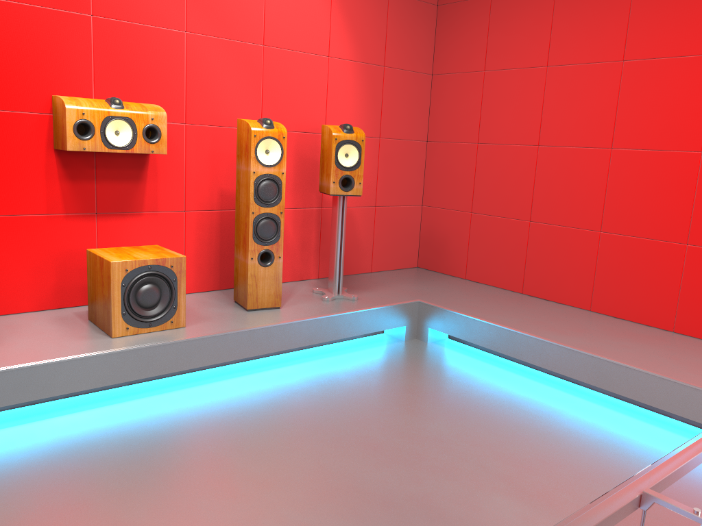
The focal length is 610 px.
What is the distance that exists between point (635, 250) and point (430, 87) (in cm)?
198

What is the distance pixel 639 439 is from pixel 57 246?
2.93 metres

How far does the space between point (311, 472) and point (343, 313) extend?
131cm

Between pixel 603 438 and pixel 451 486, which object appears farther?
pixel 603 438

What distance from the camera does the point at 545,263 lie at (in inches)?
158

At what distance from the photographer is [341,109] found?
163 inches

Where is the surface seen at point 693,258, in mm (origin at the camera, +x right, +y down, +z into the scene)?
(1862, -24, 3306)

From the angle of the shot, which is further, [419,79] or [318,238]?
[419,79]

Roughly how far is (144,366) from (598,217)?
273 centimetres

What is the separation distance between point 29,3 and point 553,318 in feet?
10.5

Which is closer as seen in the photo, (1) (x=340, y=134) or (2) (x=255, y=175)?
(2) (x=255, y=175)

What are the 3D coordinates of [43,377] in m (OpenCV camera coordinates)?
(-1.24, 0.46, 2.45)

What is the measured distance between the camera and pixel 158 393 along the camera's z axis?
282 cm

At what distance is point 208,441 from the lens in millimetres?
2400

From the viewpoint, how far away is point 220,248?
3.75 meters

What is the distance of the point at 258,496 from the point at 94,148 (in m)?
1.87

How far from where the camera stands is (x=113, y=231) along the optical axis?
130 inches

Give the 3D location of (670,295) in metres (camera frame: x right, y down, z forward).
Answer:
(1.79, 0.18, 3.42)

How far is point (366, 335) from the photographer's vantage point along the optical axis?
3859mm

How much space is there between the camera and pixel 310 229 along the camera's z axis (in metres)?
4.16

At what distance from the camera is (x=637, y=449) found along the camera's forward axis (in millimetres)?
2533

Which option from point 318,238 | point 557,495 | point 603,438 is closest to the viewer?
point 557,495

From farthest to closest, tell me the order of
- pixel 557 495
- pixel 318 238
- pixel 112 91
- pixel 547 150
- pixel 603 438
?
pixel 318 238 → pixel 547 150 → pixel 112 91 → pixel 603 438 → pixel 557 495
